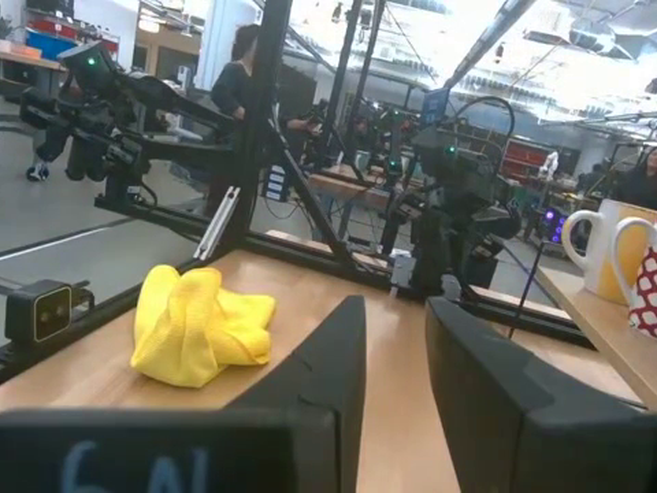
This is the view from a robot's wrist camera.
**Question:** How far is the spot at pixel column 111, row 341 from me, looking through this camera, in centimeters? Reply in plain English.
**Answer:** The camera sees the spot at pixel column 111, row 341 at a depth of 44.7 centimeters.

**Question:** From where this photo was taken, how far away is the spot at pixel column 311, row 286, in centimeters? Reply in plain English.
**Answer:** The depth of the spot at pixel column 311, row 286 is 72.2 centimeters.

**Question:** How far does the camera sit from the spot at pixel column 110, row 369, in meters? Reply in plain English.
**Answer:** The range from the camera to the spot at pixel column 110, row 369 is 0.405 meters.

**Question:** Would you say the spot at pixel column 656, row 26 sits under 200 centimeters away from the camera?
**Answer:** no

